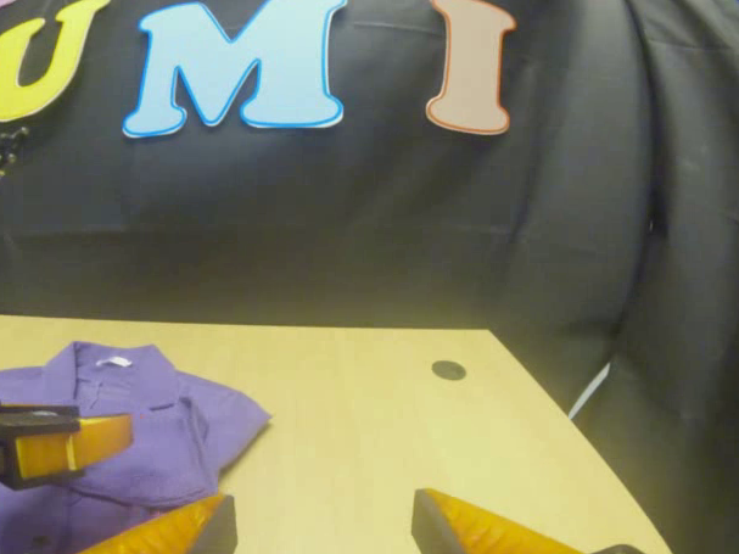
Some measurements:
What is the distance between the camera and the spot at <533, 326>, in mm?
Approx. 672 millimetres
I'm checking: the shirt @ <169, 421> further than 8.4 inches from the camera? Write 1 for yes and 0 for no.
1
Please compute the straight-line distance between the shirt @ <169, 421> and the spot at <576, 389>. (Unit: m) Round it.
Approx. 0.73 metres
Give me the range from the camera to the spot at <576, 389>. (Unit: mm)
Approx. 689 millimetres
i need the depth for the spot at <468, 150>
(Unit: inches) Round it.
Approx. 23 inches
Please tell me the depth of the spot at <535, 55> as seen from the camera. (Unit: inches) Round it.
Approx. 22 inches
